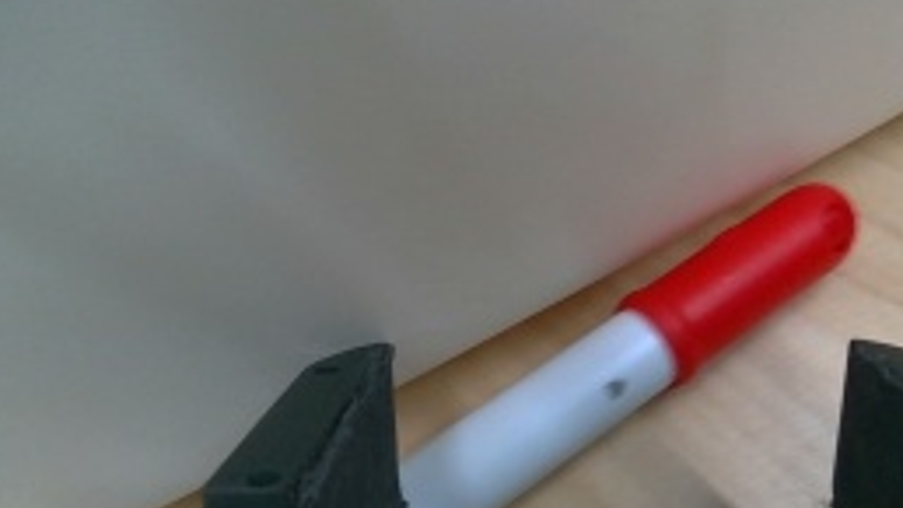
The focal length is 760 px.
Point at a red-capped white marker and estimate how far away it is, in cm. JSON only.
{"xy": [761, 261], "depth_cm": 12.6}
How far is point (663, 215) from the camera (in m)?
0.12
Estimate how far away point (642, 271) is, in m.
0.14
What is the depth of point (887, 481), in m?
0.09
